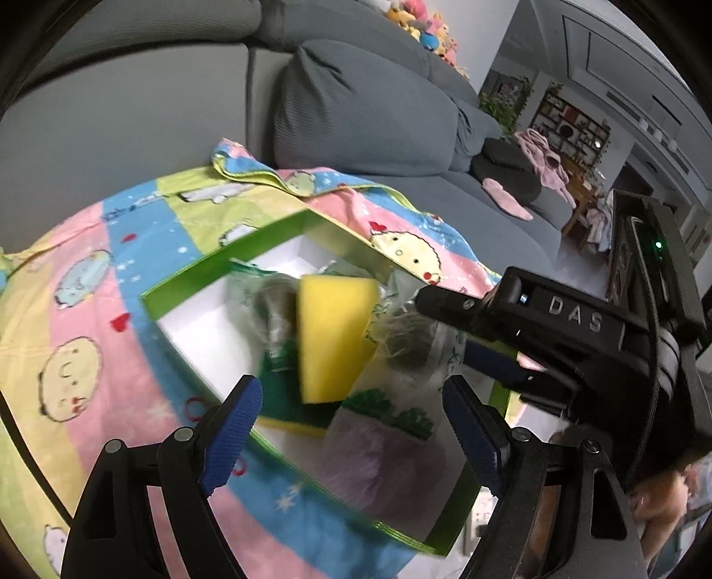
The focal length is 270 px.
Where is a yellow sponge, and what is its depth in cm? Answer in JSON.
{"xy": [334, 306], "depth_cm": 19.0}
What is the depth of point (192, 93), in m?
0.359
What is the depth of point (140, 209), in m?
0.339
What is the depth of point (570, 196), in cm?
111.8
